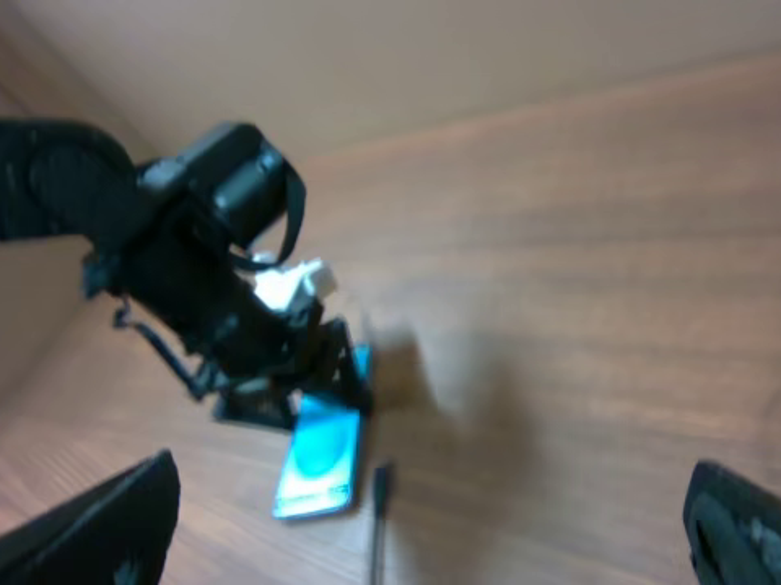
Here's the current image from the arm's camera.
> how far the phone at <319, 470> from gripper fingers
about 12.4 inches
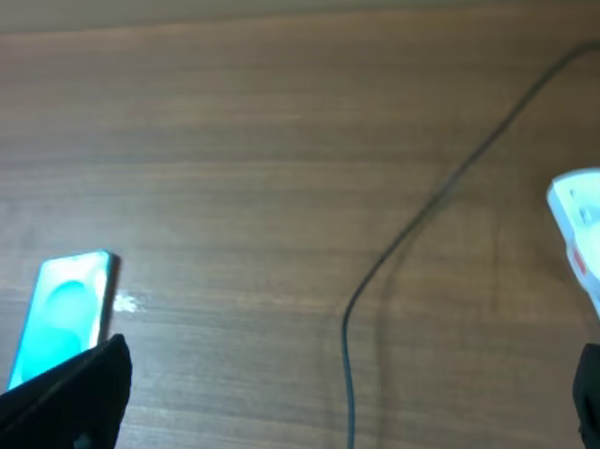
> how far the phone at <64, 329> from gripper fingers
about 15.0 inches
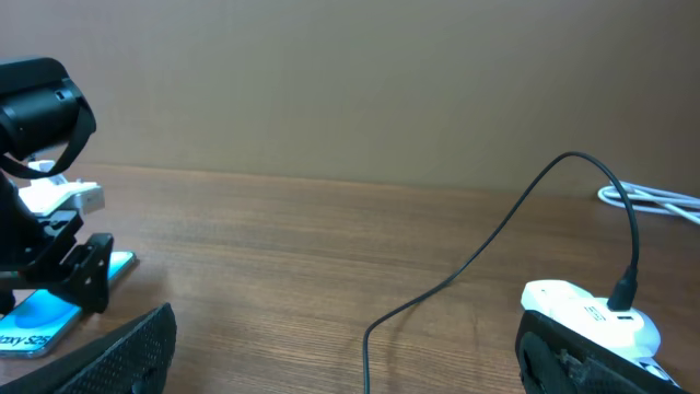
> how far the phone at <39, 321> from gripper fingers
about 14.6 inches
